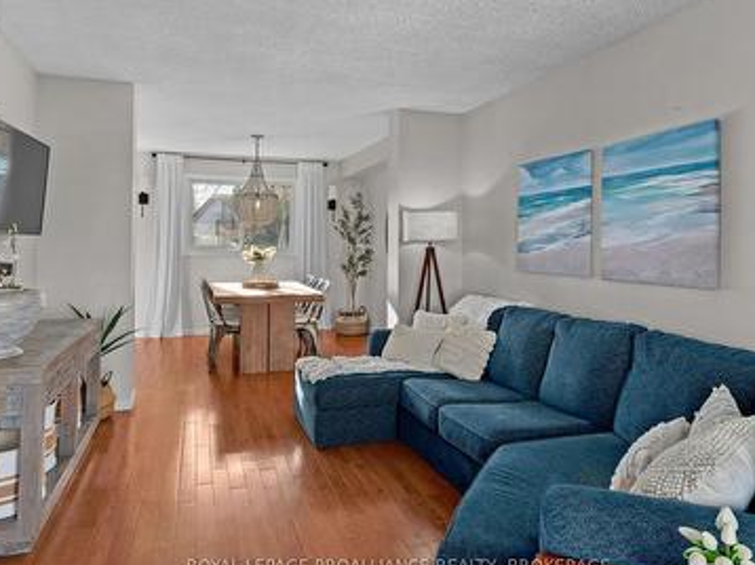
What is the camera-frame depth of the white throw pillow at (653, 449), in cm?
189.1
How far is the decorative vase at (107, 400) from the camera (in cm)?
398.2
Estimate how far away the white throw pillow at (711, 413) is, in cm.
189.9
